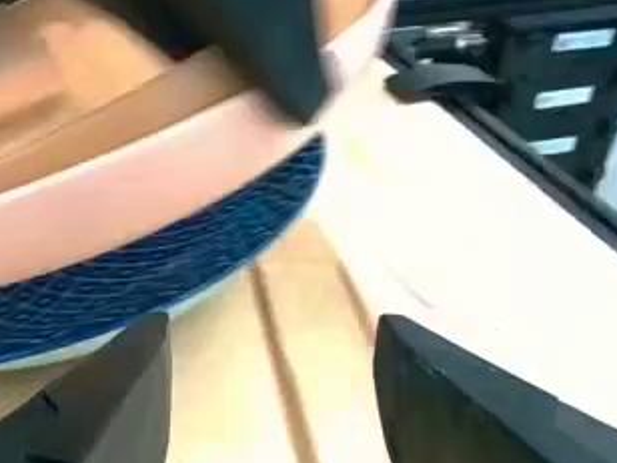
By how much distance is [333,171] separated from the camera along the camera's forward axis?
306 millimetres

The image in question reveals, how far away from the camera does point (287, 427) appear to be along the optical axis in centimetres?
18.5

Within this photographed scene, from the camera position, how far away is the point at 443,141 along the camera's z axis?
0.332 metres

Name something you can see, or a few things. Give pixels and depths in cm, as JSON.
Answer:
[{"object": "bowl", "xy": [51, 167], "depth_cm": 10.2}]

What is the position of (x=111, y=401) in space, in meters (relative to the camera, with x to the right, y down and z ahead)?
(-0.022, 0.019, 0.069)

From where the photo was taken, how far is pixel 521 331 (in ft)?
0.736

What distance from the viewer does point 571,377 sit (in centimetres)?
20.9

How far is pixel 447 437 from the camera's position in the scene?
0.081m

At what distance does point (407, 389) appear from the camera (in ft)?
0.299

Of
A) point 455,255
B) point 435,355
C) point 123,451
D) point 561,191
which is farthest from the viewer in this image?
point 561,191

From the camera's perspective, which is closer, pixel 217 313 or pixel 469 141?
pixel 217 313

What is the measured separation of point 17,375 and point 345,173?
171 mm

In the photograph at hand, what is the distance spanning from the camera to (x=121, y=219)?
0.112 meters

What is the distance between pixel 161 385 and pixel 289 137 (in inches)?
2.20

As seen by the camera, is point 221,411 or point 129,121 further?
point 221,411

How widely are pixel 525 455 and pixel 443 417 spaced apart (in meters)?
0.016

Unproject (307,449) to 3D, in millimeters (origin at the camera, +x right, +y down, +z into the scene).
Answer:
(-1, 60, 179)

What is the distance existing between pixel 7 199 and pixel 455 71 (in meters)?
0.324
